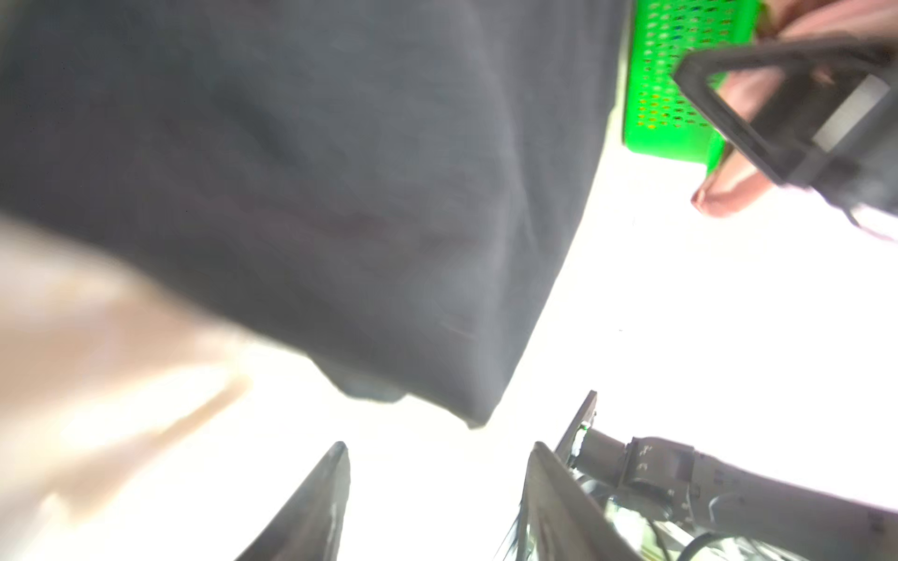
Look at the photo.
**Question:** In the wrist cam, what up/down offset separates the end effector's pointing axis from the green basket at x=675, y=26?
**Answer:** 156 millimetres up

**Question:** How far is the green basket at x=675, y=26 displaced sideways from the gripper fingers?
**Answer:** 232 millimetres right

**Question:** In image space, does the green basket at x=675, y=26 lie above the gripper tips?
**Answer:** yes

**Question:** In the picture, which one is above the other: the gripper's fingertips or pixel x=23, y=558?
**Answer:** the gripper's fingertips

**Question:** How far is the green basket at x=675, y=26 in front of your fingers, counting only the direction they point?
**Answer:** 307 millimetres

